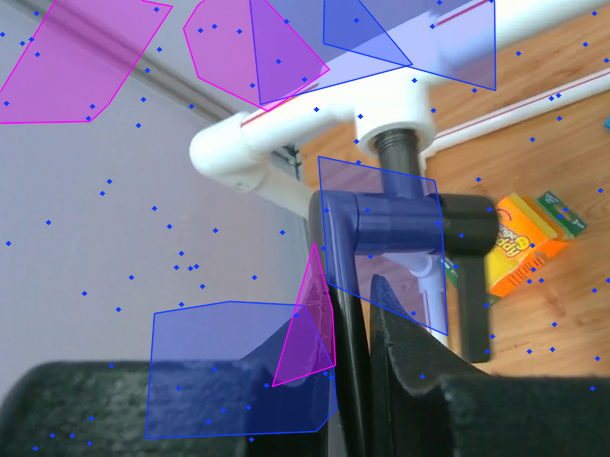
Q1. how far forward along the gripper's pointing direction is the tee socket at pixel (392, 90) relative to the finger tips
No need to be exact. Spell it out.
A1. Ninety-three millimetres

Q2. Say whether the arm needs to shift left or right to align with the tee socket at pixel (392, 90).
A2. Right

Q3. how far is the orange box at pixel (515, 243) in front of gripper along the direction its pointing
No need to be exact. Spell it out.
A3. Two hundred three millimetres

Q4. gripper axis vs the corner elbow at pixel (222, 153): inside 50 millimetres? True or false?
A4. False

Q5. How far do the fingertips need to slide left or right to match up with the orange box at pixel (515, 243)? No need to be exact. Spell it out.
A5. Right one hundred seventy-five millimetres

